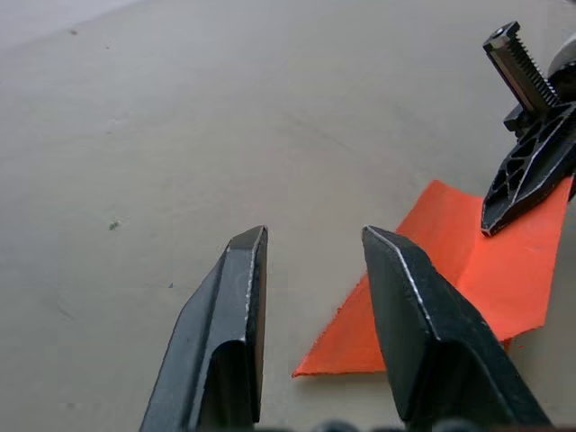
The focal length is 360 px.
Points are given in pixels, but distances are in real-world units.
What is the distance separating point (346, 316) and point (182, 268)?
7.2cm

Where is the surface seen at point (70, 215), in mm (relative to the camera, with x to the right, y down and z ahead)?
(-92, 0, 149)

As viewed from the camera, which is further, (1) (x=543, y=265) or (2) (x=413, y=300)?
(1) (x=543, y=265)

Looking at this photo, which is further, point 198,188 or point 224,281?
point 198,188

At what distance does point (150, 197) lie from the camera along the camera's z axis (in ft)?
0.540

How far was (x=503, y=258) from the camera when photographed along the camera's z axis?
0.514 ft

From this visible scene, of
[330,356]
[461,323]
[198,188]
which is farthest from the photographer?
[198,188]

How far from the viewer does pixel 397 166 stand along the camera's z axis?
0.697 ft

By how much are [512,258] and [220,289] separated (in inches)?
5.53

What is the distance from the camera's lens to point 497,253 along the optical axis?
16.1 centimetres

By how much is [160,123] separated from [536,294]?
192 millimetres

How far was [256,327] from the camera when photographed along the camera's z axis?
0.062m

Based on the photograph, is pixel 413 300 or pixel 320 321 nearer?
pixel 413 300

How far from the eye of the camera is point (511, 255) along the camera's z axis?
0.155m

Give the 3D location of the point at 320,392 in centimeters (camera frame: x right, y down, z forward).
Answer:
(1.2, 6.5, 12.9)

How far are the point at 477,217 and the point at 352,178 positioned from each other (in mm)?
69

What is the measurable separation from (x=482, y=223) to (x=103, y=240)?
17.7 centimetres

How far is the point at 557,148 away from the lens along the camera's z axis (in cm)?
16.5

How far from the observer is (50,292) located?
0.128m

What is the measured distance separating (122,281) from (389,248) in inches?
4.23

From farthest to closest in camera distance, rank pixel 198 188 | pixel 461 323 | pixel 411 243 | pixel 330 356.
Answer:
pixel 198 188
pixel 330 356
pixel 411 243
pixel 461 323

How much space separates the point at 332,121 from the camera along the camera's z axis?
0.737ft

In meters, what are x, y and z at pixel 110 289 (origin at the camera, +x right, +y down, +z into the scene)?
(-0.069, 0.029, 0.135)
